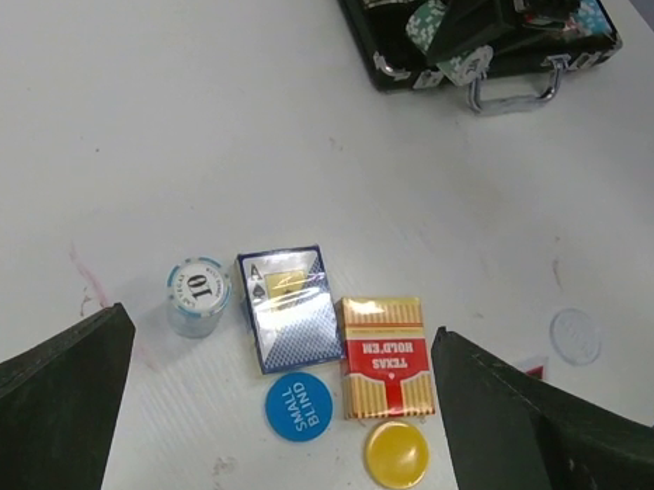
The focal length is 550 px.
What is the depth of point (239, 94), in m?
0.48
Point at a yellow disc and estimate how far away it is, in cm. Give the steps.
Pixel: (397, 455)
Edge pixels: (397, 421), (397, 489)
Apparent size = 489 - 421 = 68 px
True size ~ 4.8 cm
Distance from the camera = focal length * true size / apparent size = 550 * 4.8 / 68 = 38.8 cm
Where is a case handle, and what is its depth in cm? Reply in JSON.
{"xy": [528, 101], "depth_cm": 55.9}
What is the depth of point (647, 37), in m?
0.66
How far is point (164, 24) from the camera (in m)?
0.49
